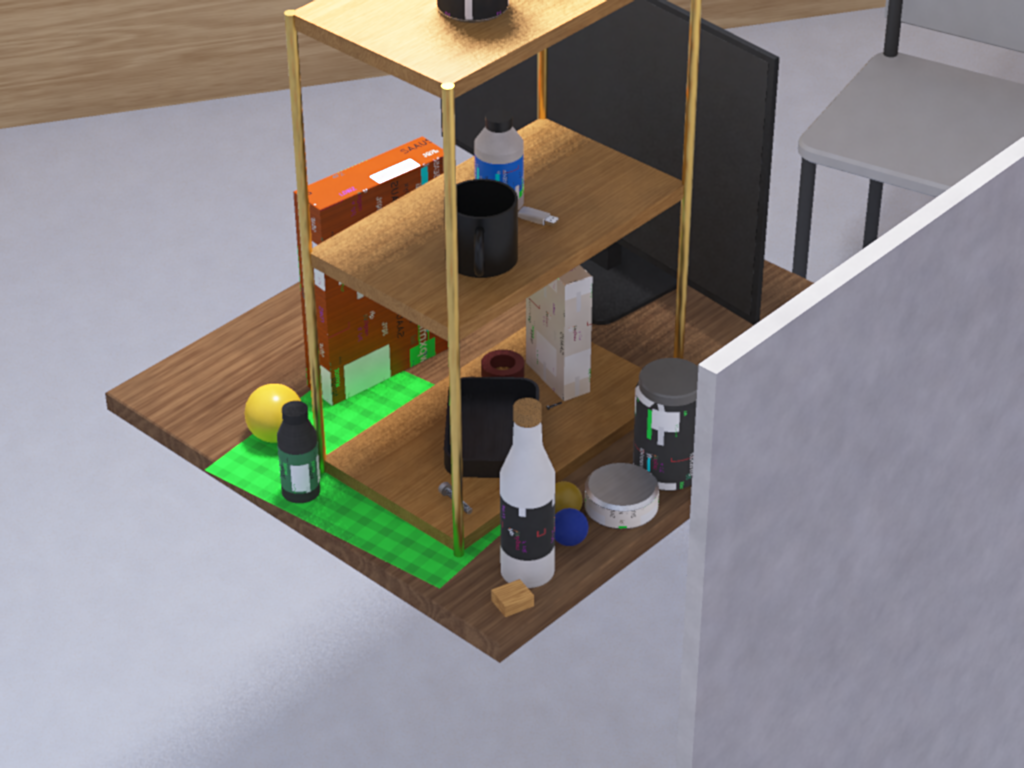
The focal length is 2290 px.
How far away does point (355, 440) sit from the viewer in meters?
2.717

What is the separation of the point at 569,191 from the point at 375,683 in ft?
4.360

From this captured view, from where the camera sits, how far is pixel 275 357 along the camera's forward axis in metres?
2.880

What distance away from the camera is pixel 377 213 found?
2.573 metres

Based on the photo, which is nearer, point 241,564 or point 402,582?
point 402,582

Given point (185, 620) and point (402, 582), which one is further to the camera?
point (185, 620)

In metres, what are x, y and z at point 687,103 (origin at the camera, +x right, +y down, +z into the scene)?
(0.196, -0.313, 2.553)

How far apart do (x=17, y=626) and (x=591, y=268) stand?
134.1 centimetres

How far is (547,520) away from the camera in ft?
8.163

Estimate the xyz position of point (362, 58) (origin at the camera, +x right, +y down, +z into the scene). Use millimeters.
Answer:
(-150, -326, 2289)

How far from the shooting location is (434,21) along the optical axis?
2.320 meters

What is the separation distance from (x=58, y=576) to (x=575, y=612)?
886 millimetres

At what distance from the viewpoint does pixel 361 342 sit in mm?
2779

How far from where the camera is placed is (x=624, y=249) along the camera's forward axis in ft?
10.018

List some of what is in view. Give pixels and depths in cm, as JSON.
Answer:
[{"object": "block", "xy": [512, 598], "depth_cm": 249.9}, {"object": "mug", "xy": [486, 228], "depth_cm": 243.2}]

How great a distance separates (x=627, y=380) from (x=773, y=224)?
2031mm

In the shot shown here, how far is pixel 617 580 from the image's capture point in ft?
12.775

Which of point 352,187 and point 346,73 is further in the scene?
point 346,73
